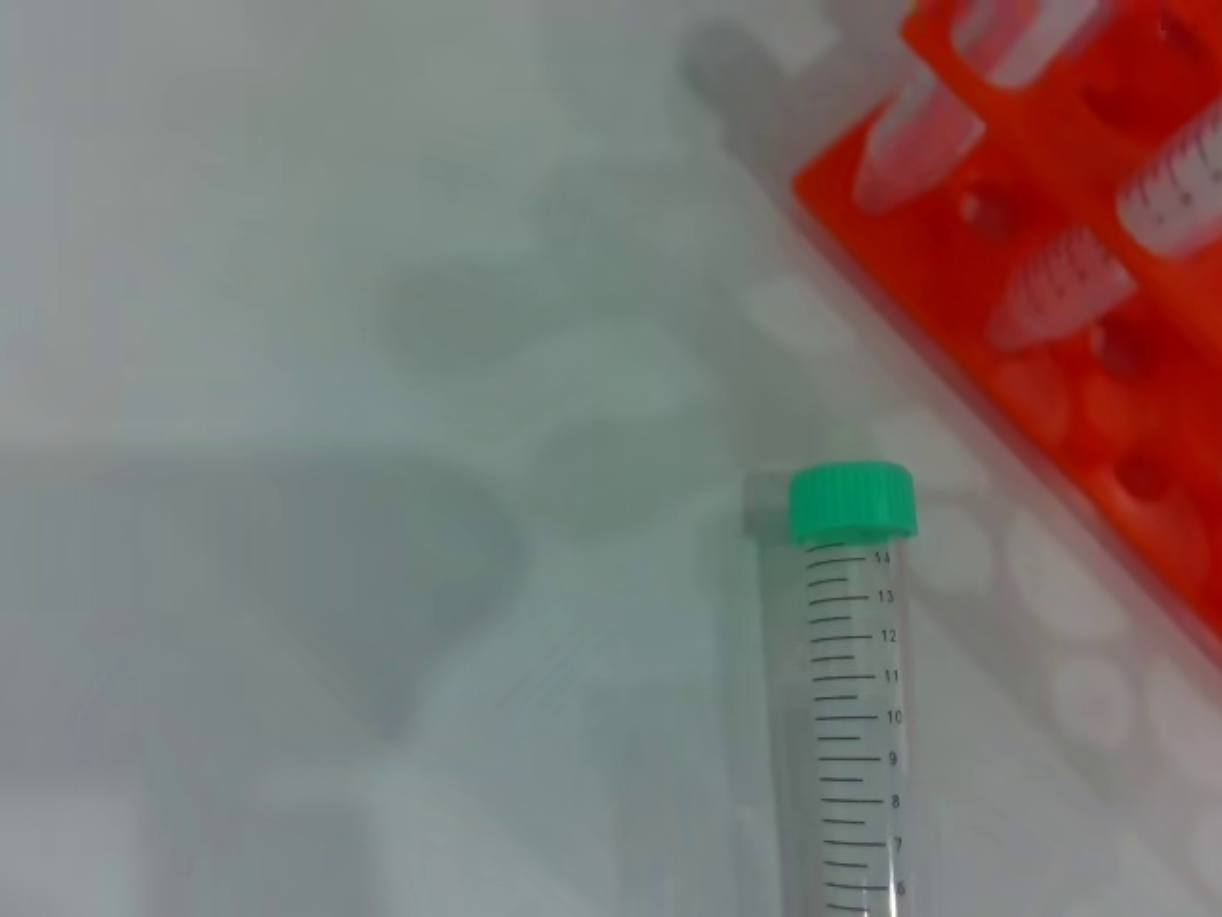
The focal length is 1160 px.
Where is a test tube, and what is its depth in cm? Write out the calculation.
Pixel: (837, 629)
Endpoints: (771, 690), (910, 689)
Size in the image = √((910 - 771)² + (690 - 689)²) = 139 px
Actual size ≈ 2.3 cm
Distance = focal length × actual size / size in the image = 1160 × 2.3 / 139 = 19.2 cm
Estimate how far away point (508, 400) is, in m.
0.198
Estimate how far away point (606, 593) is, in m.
0.193
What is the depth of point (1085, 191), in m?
0.174
